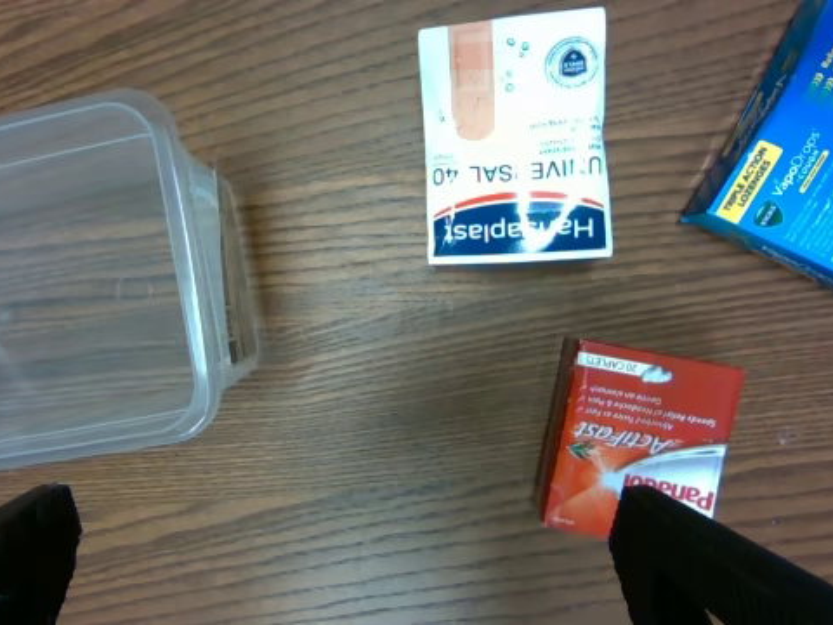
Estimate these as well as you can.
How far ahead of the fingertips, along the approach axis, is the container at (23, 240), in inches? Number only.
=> 9.4
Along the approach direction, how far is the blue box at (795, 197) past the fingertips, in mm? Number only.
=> 162
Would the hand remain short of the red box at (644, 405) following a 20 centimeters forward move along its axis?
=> No.
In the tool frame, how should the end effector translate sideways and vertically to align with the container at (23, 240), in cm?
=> left 18.4 and down 2.7
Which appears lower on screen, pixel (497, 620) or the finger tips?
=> Pixel (497, 620).
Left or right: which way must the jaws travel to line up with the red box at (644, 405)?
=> right
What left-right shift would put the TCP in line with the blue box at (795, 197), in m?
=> right 0.192
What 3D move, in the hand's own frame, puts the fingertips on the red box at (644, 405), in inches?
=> right 5.3, down 2.7 and forward 5.3
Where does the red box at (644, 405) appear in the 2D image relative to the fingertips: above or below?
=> Above.
